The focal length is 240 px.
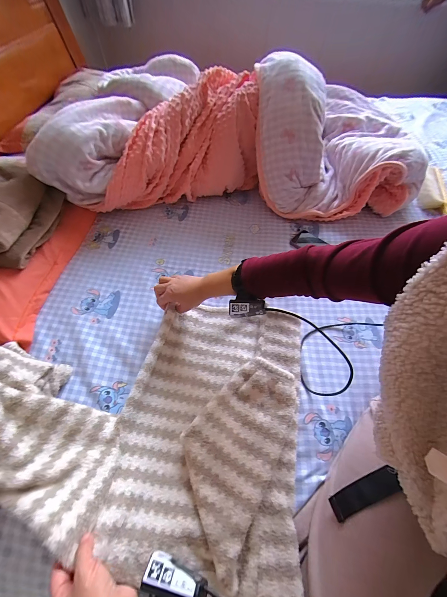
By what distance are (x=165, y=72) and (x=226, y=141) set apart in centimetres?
71.5

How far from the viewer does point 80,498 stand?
35.7 cm

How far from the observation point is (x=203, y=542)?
0.382 metres

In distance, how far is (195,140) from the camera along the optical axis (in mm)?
783

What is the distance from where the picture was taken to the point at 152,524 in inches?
14.70

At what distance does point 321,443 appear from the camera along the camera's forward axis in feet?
1.564

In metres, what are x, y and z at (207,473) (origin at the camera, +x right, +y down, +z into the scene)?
(-0.027, 0.295, 0.411)

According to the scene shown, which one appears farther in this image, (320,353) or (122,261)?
(122,261)

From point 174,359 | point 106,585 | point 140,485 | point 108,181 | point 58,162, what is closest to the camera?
point 106,585

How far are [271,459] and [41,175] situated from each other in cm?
89.7

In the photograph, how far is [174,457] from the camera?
17.40 inches

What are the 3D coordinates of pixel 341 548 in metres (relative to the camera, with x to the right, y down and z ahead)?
(0.168, 0.356, 0.347)

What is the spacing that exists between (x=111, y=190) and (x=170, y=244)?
240mm

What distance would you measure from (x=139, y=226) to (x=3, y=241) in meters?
0.358

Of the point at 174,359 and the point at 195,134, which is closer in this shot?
the point at 174,359

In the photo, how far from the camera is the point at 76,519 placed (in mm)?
336

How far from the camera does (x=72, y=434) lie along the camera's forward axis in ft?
1.393

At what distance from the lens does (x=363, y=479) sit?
376 mm

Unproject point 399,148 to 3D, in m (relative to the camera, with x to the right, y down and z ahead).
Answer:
(0.524, -0.448, 0.727)

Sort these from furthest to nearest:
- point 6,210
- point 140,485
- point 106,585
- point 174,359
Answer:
point 6,210 → point 174,359 → point 140,485 → point 106,585

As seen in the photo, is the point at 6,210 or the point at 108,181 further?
the point at 108,181

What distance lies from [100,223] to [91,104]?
1.116 ft

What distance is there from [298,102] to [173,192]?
1.522 ft
